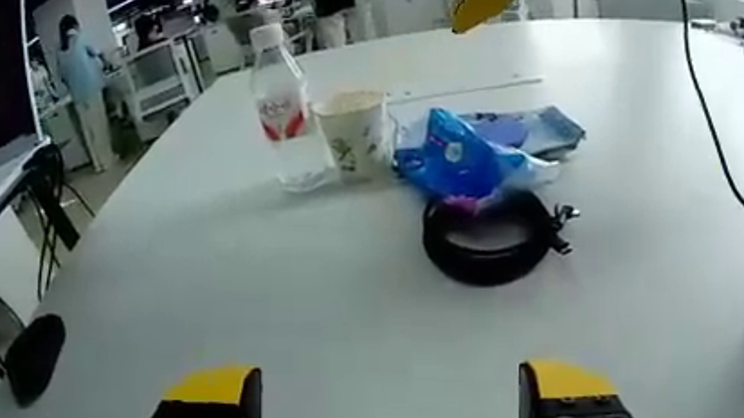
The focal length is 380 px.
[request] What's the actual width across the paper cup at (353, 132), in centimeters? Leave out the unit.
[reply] 6.8
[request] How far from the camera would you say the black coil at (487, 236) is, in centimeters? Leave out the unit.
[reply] 29.2
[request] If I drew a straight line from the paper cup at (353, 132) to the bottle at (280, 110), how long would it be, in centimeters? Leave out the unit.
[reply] 7.6
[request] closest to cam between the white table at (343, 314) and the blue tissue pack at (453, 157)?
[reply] white table
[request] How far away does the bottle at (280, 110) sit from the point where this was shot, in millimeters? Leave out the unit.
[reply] 349
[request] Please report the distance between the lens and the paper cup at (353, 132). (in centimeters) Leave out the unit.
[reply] 36.6
